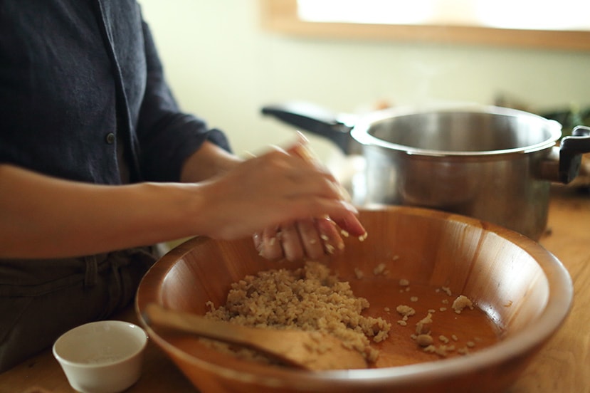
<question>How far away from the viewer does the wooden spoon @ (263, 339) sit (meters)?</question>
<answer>Approximately 0.835 m</answer>
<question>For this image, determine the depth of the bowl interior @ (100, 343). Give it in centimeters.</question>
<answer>Approximately 92.1 cm</answer>
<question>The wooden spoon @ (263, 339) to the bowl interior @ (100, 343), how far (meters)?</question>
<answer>Approximately 0.184 m</answer>
